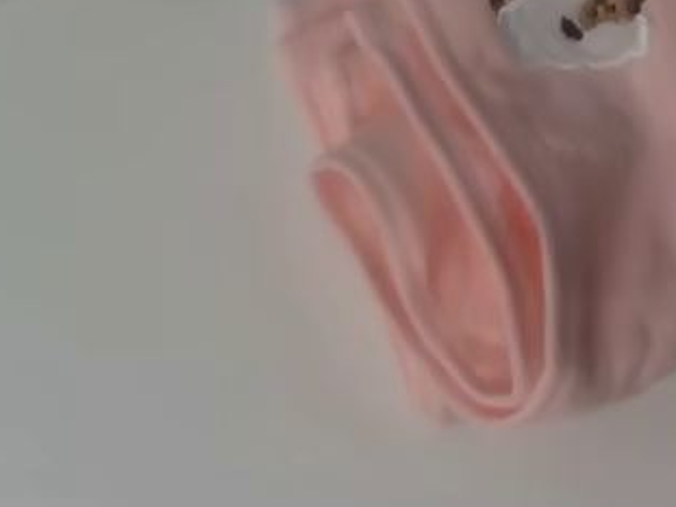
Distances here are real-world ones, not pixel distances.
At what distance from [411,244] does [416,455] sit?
66 millimetres

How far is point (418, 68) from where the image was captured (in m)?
0.369

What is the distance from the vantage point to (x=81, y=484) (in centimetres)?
37.6

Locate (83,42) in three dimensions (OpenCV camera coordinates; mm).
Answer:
(-77, -64, 402)

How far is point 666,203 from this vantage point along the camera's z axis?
0.363 metres

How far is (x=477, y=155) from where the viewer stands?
14.10 inches

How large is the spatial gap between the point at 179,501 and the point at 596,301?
130 millimetres

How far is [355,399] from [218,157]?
8.3 cm

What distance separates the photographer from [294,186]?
400 mm

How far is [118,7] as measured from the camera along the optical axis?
0.405 metres

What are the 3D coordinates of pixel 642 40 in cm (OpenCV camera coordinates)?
(8.2, -5.7, 37.3)

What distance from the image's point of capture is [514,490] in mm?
388

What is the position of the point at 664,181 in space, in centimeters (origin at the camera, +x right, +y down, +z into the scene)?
(8.6, -1.9, 36.4)

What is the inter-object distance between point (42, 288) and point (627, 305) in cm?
16.5

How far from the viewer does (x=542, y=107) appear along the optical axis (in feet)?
1.196

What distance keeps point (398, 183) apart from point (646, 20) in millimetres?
80

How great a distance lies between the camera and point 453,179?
35.1 centimetres

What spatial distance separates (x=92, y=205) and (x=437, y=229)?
0.105 metres
